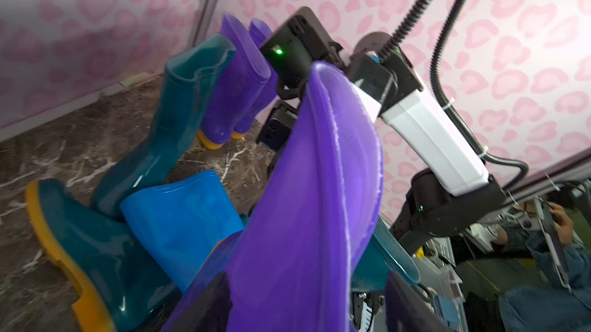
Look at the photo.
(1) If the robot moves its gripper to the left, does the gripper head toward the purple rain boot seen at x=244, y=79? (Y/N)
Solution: Y
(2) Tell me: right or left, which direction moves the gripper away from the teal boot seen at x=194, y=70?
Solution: right
